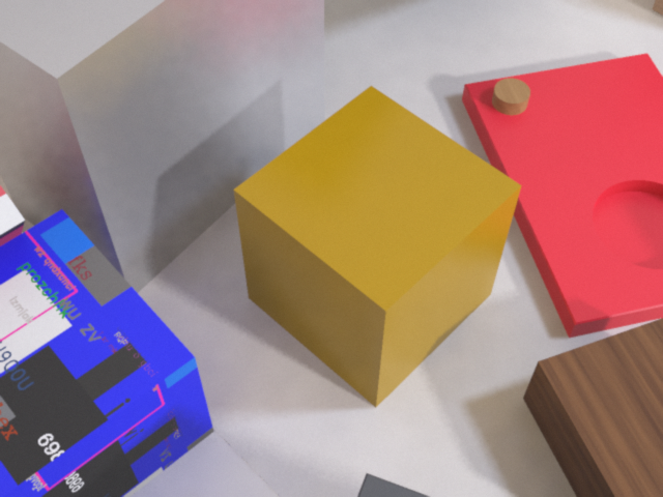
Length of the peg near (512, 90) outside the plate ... 0.6cm
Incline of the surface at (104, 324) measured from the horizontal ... 0°
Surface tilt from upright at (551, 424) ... 0°
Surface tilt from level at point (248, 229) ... 90°
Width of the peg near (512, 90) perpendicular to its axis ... 1.4cm
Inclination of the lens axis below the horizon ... 55°
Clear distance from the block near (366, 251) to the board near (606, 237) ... 1.9cm
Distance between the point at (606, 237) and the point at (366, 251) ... 11.3cm
